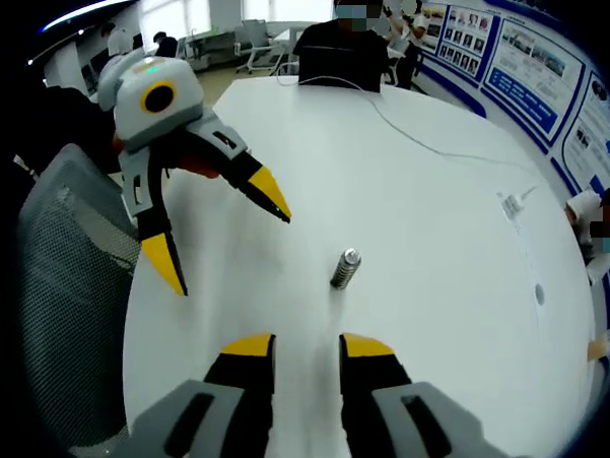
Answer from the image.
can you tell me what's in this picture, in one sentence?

two grippers with yellow-tipped fingers are over a white table with a small silver spring-like piece on it, and there are people and wall posters in the background.

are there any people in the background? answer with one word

yes

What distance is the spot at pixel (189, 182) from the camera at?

About 0.264m.

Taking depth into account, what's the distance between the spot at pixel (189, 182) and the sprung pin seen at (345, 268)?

It's about 0.242m.

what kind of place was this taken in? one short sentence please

it looks like an office or lab with a big white table.

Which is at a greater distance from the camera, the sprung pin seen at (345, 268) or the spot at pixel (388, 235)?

My answer is the spot at pixel (388, 235).

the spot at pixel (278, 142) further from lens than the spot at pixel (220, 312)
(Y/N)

Y

